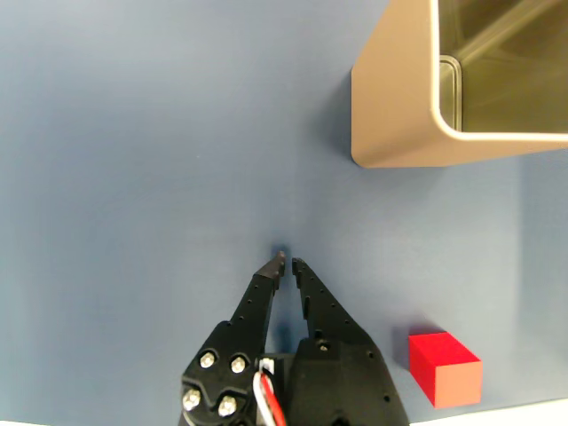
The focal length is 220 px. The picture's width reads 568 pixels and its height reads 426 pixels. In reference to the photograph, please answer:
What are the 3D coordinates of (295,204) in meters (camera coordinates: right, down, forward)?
(0.013, -0.006, 0.157)

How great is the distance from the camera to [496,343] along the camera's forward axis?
16.0 centimetres

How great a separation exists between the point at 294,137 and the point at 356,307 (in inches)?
5.18

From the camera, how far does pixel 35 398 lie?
16.4cm

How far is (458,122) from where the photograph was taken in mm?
155

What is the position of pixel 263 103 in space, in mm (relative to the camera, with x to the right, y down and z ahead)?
(-10, -78, 155)

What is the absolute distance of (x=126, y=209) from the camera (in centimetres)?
16.0

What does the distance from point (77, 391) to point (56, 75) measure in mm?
239

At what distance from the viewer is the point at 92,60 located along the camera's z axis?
0.509ft

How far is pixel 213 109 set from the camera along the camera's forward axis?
0.512ft

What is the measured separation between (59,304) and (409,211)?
0.269m

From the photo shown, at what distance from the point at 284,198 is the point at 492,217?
152 millimetres

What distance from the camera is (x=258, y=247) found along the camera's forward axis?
0.524ft

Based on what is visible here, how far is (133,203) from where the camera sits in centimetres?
15.9

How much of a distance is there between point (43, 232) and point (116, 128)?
0.315 ft

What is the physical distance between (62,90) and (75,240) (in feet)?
0.362

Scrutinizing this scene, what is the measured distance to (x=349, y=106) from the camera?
156 millimetres

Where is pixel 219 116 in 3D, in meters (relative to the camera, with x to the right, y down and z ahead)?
(-0.042, -0.069, 0.156)
